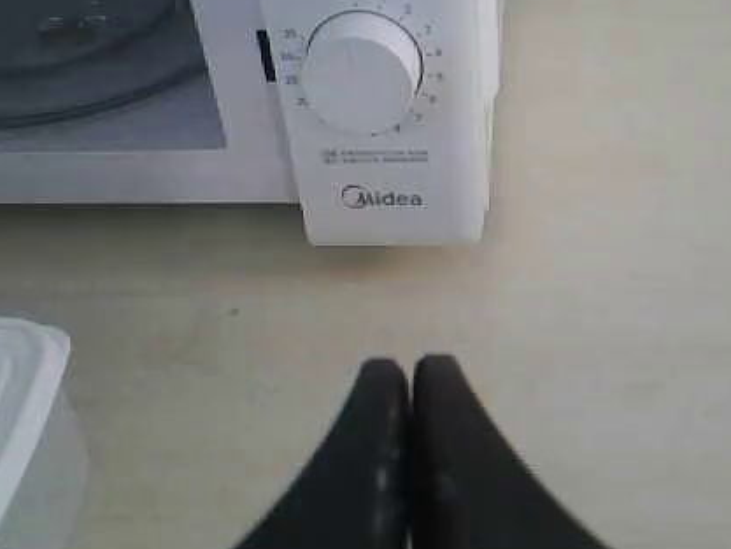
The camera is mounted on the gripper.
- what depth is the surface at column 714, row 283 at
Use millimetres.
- Roughly 385 mm.
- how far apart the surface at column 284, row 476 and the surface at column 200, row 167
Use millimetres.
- Roughly 164 mm.
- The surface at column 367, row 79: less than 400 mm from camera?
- Yes.
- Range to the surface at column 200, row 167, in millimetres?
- Roughly 423 mm.
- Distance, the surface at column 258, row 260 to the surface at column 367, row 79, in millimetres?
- Roughly 140 mm.
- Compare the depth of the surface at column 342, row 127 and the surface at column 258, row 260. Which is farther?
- The surface at column 258, row 260.
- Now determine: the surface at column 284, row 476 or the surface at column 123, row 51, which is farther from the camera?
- The surface at column 123, row 51.
